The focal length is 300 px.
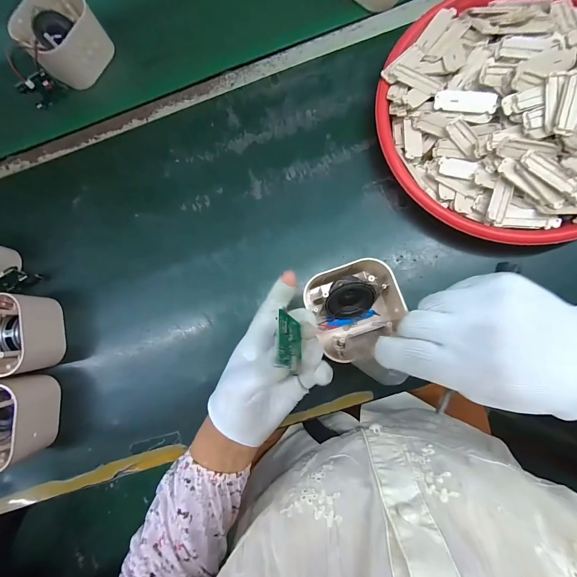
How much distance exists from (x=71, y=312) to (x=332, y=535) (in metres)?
0.371

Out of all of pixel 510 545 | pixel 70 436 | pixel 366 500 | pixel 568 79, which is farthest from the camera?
pixel 70 436

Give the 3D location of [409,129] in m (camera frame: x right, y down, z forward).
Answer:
(0.135, -0.181, 0.342)

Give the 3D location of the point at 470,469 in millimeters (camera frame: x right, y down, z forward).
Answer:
(128, 127, 218)

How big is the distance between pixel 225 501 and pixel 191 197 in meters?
0.337

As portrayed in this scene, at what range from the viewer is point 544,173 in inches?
12.12

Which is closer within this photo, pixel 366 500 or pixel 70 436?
pixel 366 500

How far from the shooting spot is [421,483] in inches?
8.49

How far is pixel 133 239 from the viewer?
0.363 m

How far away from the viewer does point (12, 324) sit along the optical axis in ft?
1.034

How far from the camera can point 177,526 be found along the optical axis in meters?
0.277

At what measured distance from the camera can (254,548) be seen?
204mm

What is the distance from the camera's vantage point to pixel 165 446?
338 millimetres

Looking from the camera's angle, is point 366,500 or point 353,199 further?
point 353,199

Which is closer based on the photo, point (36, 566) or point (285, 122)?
point (285, 122)

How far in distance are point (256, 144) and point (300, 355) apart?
0.883 feet

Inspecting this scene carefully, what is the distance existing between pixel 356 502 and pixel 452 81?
1.359ft

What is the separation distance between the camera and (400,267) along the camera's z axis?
348 mm

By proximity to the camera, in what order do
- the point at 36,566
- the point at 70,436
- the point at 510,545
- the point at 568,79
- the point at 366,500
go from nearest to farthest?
1. the point at 510,545
2. the point at 366,500
3. the point at 568,79
4. the point at 70,436
5. the point at 36,566

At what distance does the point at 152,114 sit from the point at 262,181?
0.581 ft

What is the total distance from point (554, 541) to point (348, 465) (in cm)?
12.1

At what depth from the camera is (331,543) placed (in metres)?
0.193

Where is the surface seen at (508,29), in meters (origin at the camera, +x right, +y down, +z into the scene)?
(0.231, -0.274, 0.326)
